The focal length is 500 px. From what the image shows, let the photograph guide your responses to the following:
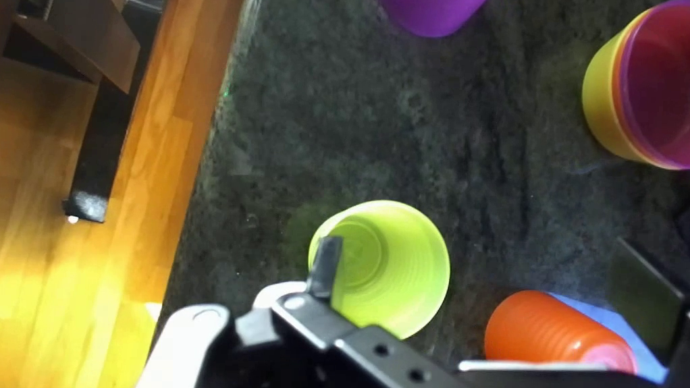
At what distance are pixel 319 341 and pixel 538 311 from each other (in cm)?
28.8

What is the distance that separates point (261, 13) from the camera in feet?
1.092

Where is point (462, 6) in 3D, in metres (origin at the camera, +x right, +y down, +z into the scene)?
(0.075, -0.120, 0.315)

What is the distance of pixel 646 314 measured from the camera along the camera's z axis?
0.130 meters

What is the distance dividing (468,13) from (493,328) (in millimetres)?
228

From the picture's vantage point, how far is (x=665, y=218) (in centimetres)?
40.8

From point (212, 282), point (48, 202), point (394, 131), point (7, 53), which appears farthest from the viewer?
point (48, 202)

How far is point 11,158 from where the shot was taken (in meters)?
1.132

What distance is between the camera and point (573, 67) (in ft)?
1.263

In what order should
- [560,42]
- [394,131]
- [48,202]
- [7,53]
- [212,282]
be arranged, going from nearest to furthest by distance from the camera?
1. [212,282]
2. [394,131]
3. [560,42]
4. [7,53]
5. [48,202]

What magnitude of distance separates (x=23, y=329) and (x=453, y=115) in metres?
1.171

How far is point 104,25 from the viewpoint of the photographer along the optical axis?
76.0 cm

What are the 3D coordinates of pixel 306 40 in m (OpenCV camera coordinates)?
(-0.025, -0.103, 0.339)

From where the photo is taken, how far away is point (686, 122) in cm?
38.4

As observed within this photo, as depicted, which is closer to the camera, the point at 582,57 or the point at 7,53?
the point at 582,57

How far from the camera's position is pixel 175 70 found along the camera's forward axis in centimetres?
120.7

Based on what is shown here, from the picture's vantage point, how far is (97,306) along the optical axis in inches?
46.30

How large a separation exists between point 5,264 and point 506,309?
116.1 centimetres

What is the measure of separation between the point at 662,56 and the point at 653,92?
30 millimetres

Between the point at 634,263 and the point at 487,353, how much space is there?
0.836 ft

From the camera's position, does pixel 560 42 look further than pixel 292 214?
Yes

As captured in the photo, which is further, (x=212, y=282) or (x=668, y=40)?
(x=668, y=40)

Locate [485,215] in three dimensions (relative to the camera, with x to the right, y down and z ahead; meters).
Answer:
(0.108, 0.017, 0.371)
